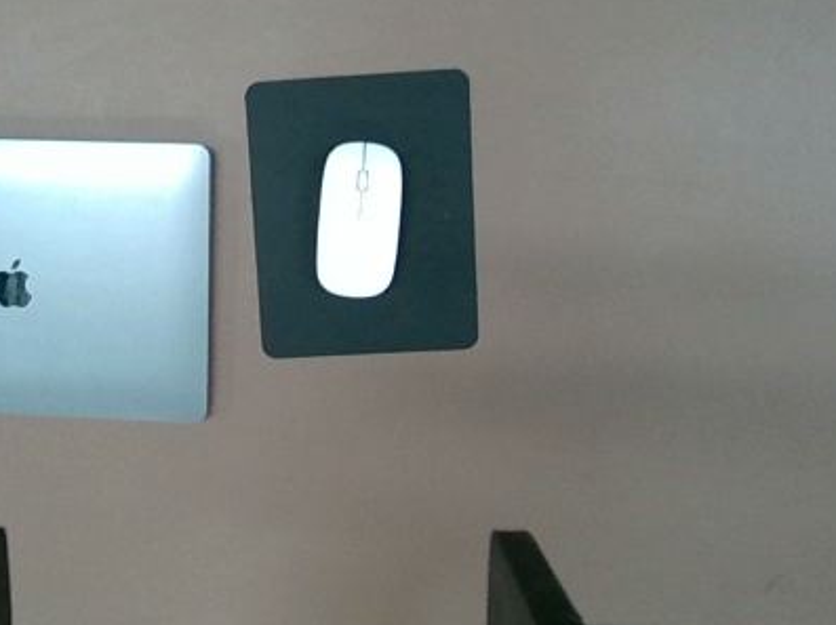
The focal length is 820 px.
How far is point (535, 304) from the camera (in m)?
0.615
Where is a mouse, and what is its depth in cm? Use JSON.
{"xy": [359, 222], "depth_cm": 59.3}
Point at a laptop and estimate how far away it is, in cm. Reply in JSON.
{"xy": [15, 278], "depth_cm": 62.1}
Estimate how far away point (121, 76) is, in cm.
60.5
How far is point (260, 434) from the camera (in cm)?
63.6
